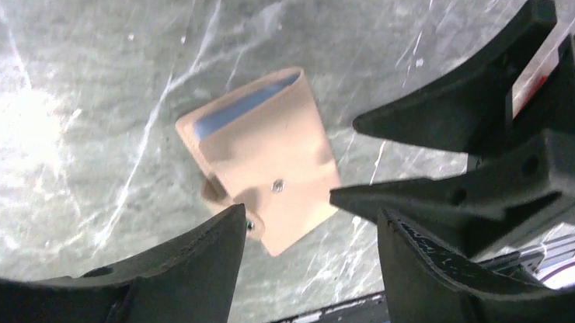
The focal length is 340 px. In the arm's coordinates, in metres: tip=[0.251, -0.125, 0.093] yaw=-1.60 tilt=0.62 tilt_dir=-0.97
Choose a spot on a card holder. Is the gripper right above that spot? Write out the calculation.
Card holder: pixel (253, 136)
Going straight down, the gripper lands at: (258, 152)
Error right in the picture ≈ 0.000 m
Error up in the picture ≈ 0.010 m
Picture right, in the arm's axes = (cos(yaw), sin(yaw)) = (cos(-1.60), sin(-1.60)) = (-0.029, -1.000)
Picture up, in the arm's axes = (-sin(yaw), cos(yaw)) = (1.000, -0.029)
Move = error right × picture right + error up × picture up = 0.000 × (-0.029, -1.000) + 0.010 × (1.000, -0.029) = (0.010, 0.000) m
Target = tip + move = (0.251, -0.125) + (0.010, 0.000) = (0.261, -0.125) m
Distance to move = √(0.010² + 0.000²) = 0.010 m
Lined up (within 0.02 m)? 0.010 < 0.02, so yes
